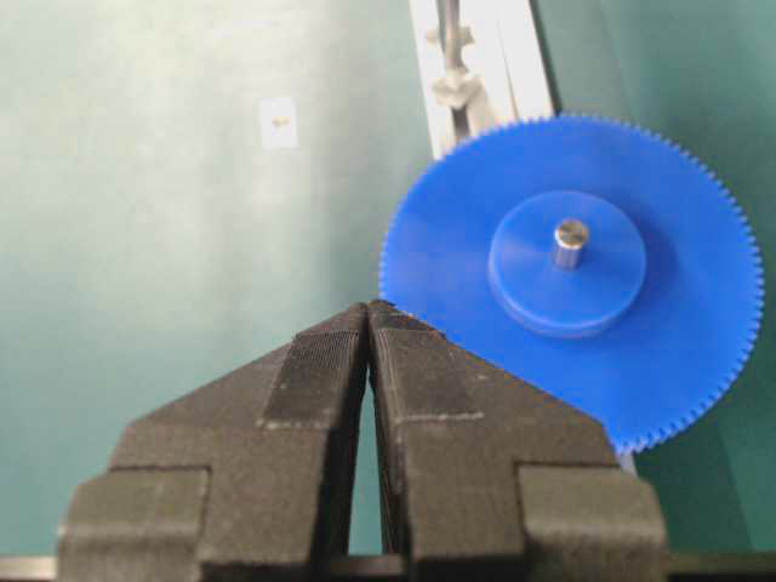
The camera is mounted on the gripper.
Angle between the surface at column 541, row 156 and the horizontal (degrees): 2
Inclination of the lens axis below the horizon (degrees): 65
